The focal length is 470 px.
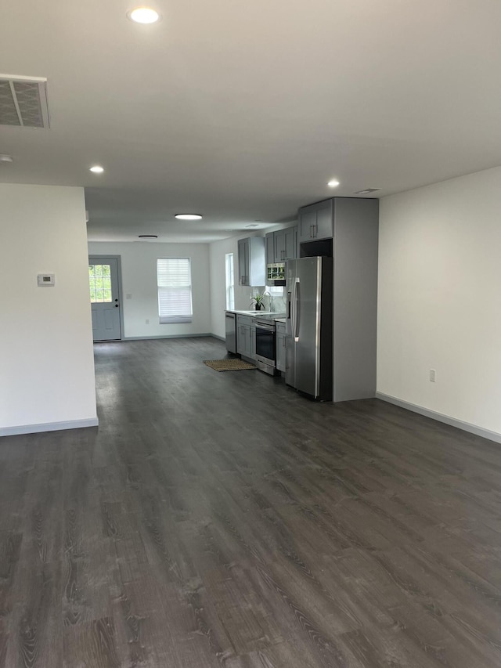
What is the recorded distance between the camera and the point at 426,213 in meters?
5.09

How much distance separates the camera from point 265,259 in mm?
9062

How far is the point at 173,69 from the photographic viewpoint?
215cm

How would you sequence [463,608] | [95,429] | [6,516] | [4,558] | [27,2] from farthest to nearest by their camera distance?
[95,429], [6,516], [4,558], [463,608], [27,2]

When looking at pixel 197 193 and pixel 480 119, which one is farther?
pixel 197 193

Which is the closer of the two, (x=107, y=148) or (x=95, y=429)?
(x=107, y=148)

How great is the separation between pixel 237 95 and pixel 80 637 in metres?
2.70

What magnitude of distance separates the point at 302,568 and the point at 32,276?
3.81 m

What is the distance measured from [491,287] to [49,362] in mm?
4415

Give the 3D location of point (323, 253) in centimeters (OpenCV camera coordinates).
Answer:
(102, -112, 650)

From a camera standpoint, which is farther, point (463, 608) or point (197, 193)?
point (197, 193)

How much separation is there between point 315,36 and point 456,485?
10.2 ft

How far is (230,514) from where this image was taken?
3.10 meters

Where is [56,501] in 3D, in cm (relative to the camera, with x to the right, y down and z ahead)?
(-138, 119, 333)

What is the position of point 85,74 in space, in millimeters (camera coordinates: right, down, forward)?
(-777, -1222, 2205)

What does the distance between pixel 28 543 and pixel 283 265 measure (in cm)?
571

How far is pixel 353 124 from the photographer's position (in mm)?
2955

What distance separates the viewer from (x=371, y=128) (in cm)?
304

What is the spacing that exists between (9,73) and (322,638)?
9.51ft

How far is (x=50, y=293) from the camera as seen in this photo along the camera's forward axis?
482 cm

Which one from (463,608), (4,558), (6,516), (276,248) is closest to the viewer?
(463,608)

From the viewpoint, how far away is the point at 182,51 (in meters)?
1.99

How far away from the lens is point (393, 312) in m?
5.72
